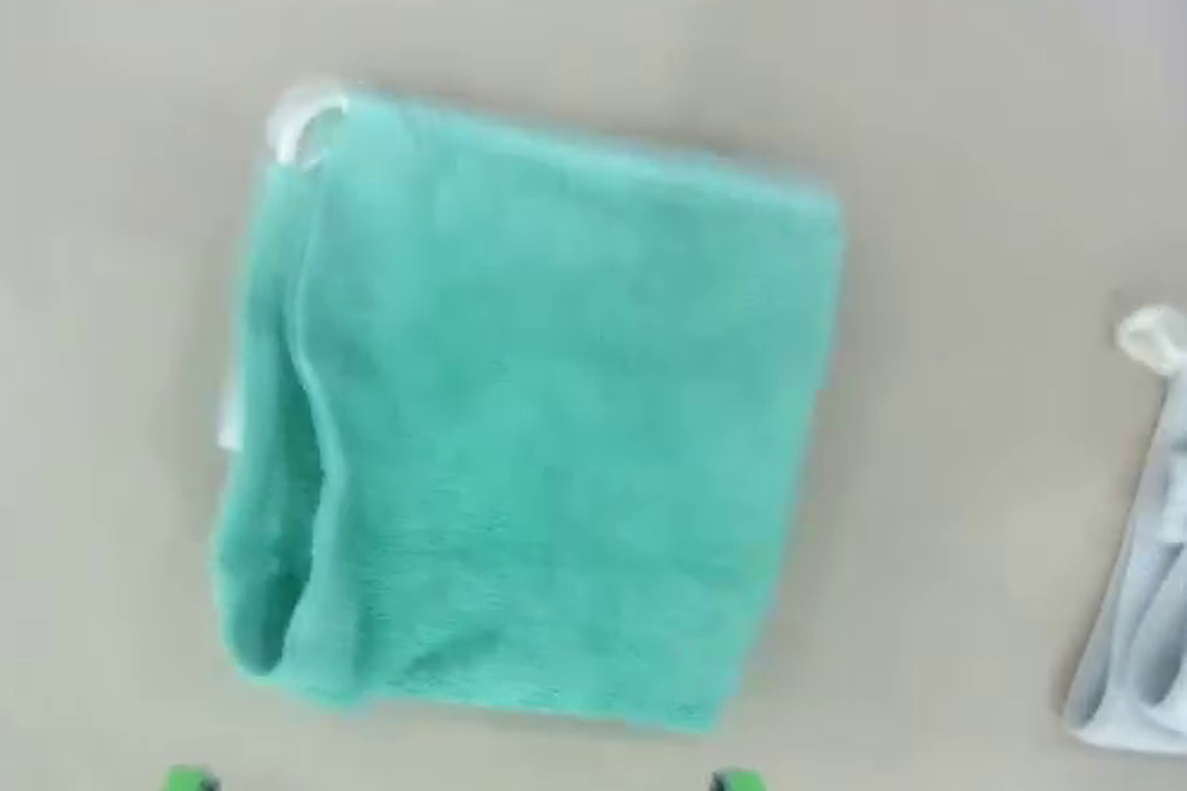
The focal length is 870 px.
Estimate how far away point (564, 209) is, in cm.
24.2
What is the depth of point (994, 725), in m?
0.301
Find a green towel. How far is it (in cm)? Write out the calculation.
Position in the image: (533, 407)
Endpoints: (227, 374), (795, 480)
Apparent span = sqrt((795 - 227)^2 + (480 - 374)^2) = 578 px
Physical span: about 18.0 cm
Depth = focal length * physical span / apparent span = 870 * 18.0 / 578 = 27.1 cm
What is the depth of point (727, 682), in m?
0.279
